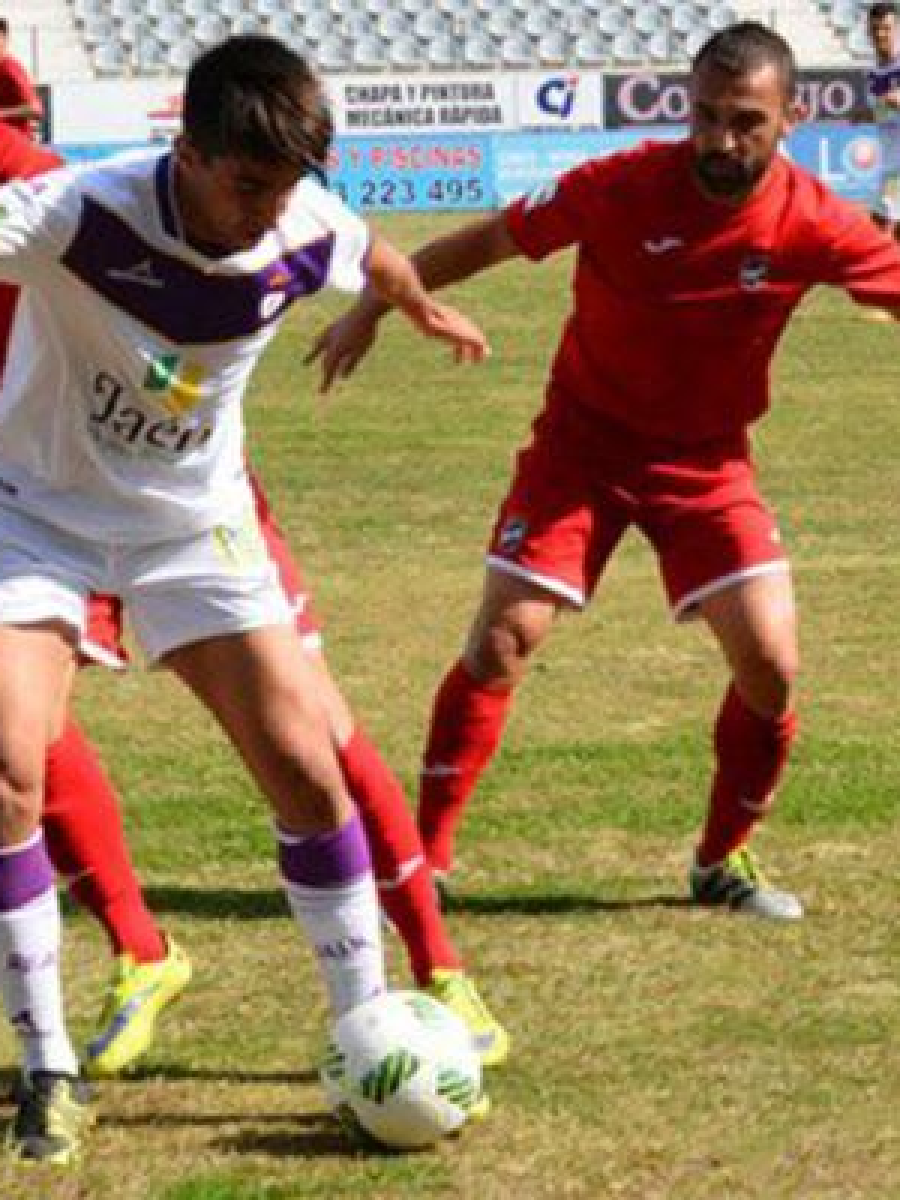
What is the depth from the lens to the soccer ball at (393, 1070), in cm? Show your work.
Edges: (320, 1070), (484, 1070)
Physical size parallel to the image plane ≈ 28.7 cm
Size in pixels = 484 - 320 = 164 px
Focal length ≈ 3670 px
Depth = focal length * physical size / size in pixels = 3670 * 28.7 / 164 = 642.2 cm
